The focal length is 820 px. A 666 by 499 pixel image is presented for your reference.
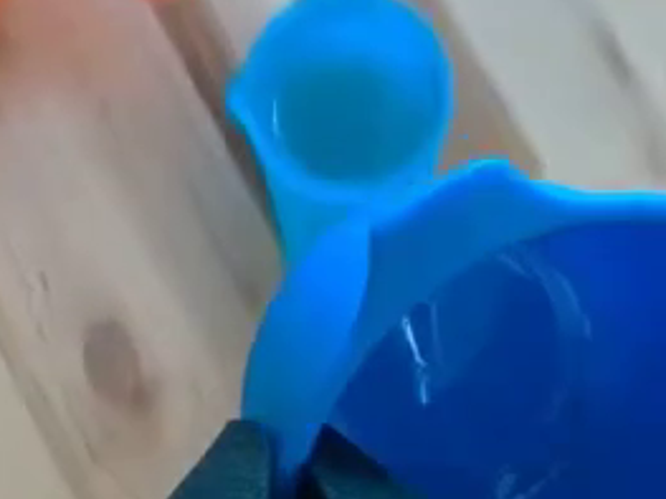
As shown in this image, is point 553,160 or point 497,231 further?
point 553,160

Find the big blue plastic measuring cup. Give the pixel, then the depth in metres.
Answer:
(591, 426), 0.145 metres

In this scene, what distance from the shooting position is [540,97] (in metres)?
0.289

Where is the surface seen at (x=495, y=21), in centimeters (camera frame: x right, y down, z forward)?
(5.2, -7.5, 29.3)

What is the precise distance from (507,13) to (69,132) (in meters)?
0.152

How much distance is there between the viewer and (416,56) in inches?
10.00

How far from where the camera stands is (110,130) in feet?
0.886

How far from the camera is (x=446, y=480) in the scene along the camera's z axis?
0.141 metres

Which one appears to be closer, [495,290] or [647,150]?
[495,290]

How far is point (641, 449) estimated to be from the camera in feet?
0.460

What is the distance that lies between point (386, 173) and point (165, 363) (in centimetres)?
9.0

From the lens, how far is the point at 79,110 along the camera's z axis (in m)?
0.270

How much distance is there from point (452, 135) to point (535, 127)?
0.027 metres

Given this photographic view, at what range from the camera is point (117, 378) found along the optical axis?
254 mm

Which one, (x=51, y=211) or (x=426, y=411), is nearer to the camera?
(x=426, y=411)

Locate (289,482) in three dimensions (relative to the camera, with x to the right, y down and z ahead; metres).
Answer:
(-0.005, 0.026, 0.089)

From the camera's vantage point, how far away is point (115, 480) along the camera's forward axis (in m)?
0.247

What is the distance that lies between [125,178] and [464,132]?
0.369 ft
